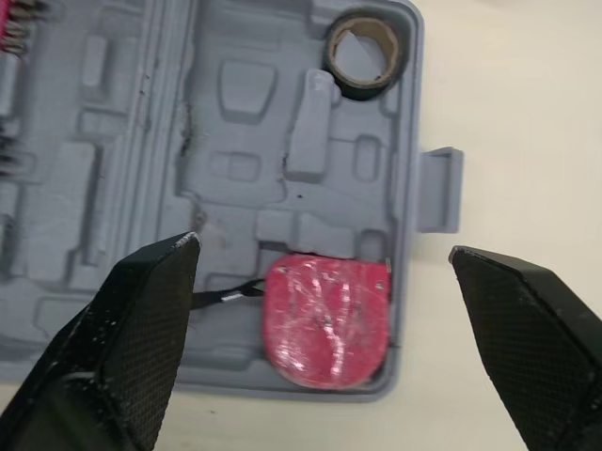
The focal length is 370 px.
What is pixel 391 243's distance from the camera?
0.603 feet

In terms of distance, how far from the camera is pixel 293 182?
0.605 feet

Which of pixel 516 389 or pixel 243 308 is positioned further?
pixel 243 308

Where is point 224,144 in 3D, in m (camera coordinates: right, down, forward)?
(-0.039, -0.042, 0.183)

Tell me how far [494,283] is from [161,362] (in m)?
0.07

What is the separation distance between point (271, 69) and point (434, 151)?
9.2cm

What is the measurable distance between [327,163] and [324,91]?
0.120ft

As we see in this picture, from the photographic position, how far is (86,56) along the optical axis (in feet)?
0.57

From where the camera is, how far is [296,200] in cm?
18.4

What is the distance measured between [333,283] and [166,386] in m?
0.10

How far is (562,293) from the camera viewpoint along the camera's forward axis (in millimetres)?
67

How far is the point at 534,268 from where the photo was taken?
2.90 inches

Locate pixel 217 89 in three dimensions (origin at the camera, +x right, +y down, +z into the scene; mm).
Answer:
(-43, -69, 184)

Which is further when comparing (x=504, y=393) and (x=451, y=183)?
(x=451, y=183)

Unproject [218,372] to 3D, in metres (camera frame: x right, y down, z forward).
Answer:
(-0.038, 0.066, 0.167)

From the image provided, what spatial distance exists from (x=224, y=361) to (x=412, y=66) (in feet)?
0.57

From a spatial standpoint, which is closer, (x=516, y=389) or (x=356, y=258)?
(x=516, y=389)

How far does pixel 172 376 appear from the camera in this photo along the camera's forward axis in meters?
0.08

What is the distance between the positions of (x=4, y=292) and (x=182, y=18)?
0.491 ft

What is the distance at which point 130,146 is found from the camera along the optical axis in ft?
0.53

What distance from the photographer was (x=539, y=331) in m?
0.07
